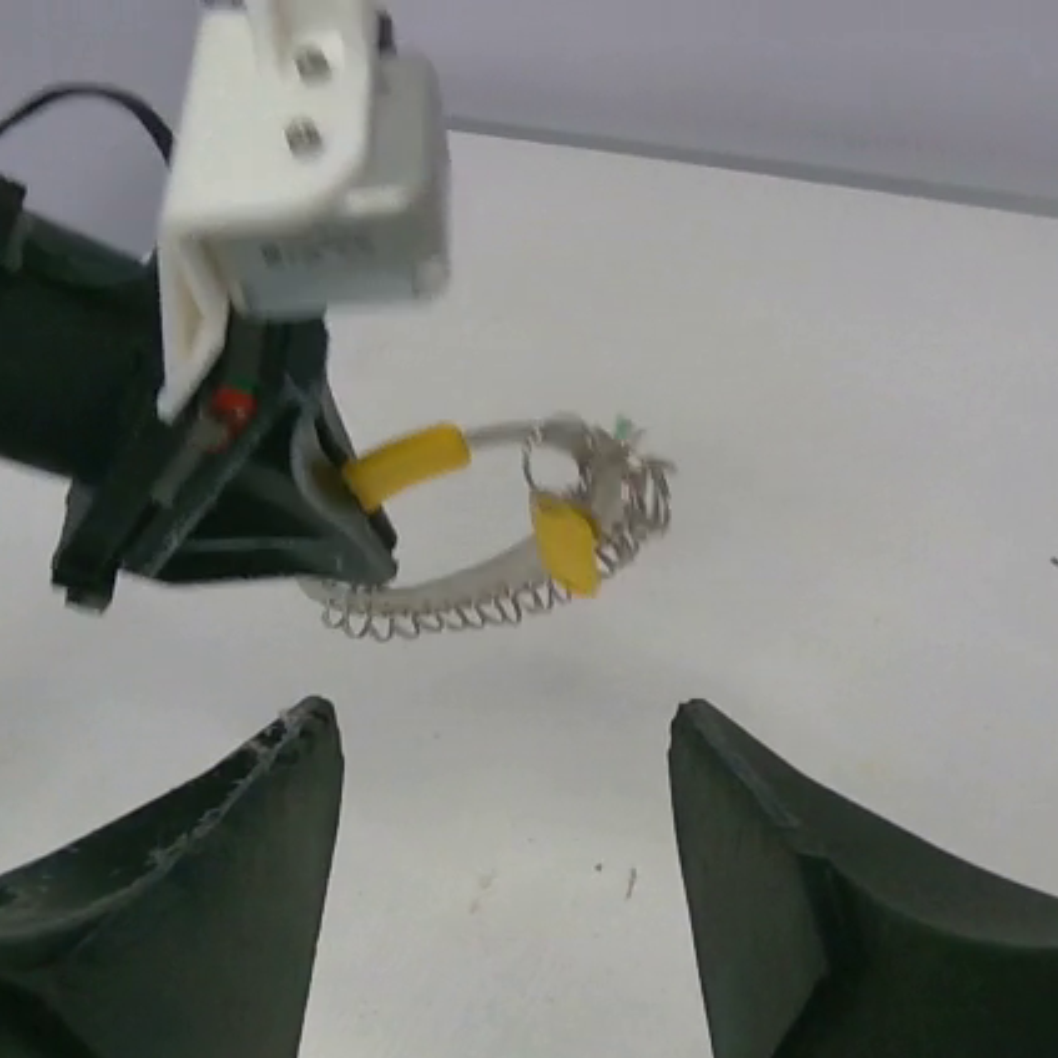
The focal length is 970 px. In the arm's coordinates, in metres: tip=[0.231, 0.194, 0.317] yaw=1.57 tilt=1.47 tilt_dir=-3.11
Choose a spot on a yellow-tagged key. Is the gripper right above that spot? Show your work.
Yellow-tagged key: pixel (565, 535)
Going straight down, the gripper lands at: (703, 1042)
Gap right in the picture ≈ -0.009 m
Gap up in the picture ≈ 0.110 m
Picture right, in the arm's axes = (cos(yaw), sin(yaw)) = (cos(1.57), sin(1.57)) = (0.001, 1.000)
Picture up, in the arm's axes = (-sin(yaw), cos(yaw)) = (-1.000, 0.001)
Move = gap right · picture right + gap up · picture up = -0.009 · (0.001, 1.000) + 0.110 · (-1.000, 0.001) = (-0.110, -0.009) m
Target = tip + move = (0.231, 0.194) + (-0.110, -0.009) = (0.121, 0.185) m
Distance to move = √((-0.110)² + (-0.009)²) = 0.110 m
Lined up (within 0.02 m)? 0.110 ≥ 0.02, so no
